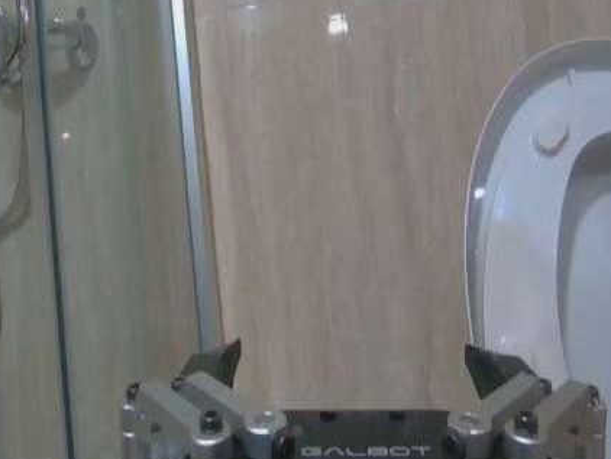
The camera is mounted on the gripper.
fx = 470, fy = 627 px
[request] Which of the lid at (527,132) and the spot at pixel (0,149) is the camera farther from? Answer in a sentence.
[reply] Of the pair the lid at (527,132) and the spot at pixel (0,149), the one farther out is the lid at (527,132).
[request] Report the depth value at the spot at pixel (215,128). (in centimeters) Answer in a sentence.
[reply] The z-distance from the camera to the spot at pixel (215,128) is 88.4 centimetres.
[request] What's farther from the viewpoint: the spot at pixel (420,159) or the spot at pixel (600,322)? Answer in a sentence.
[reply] Seen from the camera, of the spot at pixel (420,159) and the spot at pixel (600,322) the further one is the spot at pixel (420,159).
